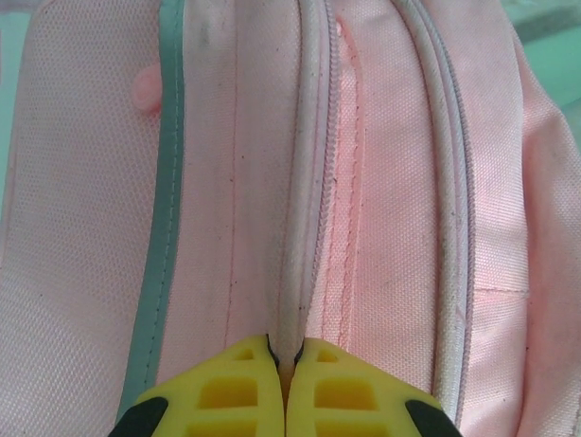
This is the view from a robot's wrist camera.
Q: Guess how far the spot at pixel x=363, y=123 is from the lens.
A: 5.2 inches
Q: Can you measure the spot at pixel x=467, y=191 to the bag @ x=384, y=182?
A: 1.3 inches
Q: How far off is the spot at pixel x=467, y=191 from whoever took this picture?
A: 5.5 inches
Q: What is the depth value of the bag @ x=384, y=182?
A: 5.3 inches
Q: Please tell me the depth of the spot at pixel x=338, y=223 as seen from the camera.
A: 5.0 inches
Q: What's the distance from my viewpoint to the spot at pixel x=266, y=74?
A: 4.4 inches
Q: Looking at this photo, would you say the spot at pixel x=350, y=230 is nearer to the camera than the spot at pixel x=550, y=83?
A: yes
Q: Where along the depth axis is the spot at pixel x=427, y=211, counting from the camera?
A: 5.3 inches
